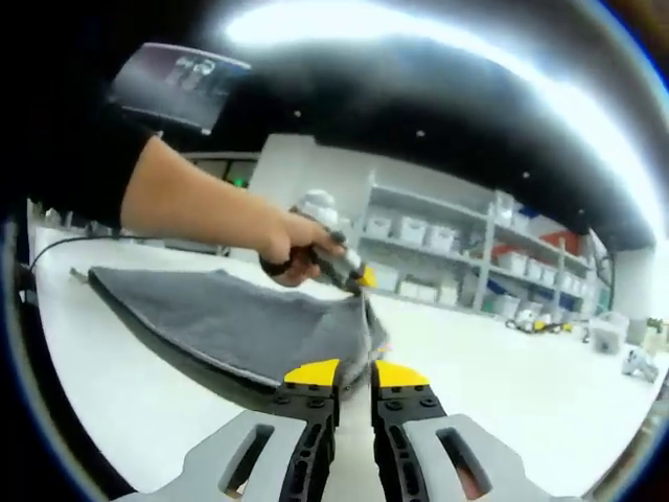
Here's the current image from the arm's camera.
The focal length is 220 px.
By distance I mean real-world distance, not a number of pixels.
- dist the spot at pixel [237, 227] to the spot at pixel [199, 400]: 0.18 m
- dist the spot at pixel [522, 165] to the spot at pixel [416, 233]: 2.34 m
- dist the spot at pixel [322, 71] to the spot at pixel [340, 92]: 0.42 m
- viewer distance to the spot at pixel [199, 400]: 0.08 m
- the spot at pixel [432, 150] distance from viewpoint: 3.09 m
- the spot at pixel [340, 92] distance from lens: 2.37 m
- nearer item, the spot at pixel [522, 165] vs the spot at pixel [237, 227]: the spot at pixel [237, 227]
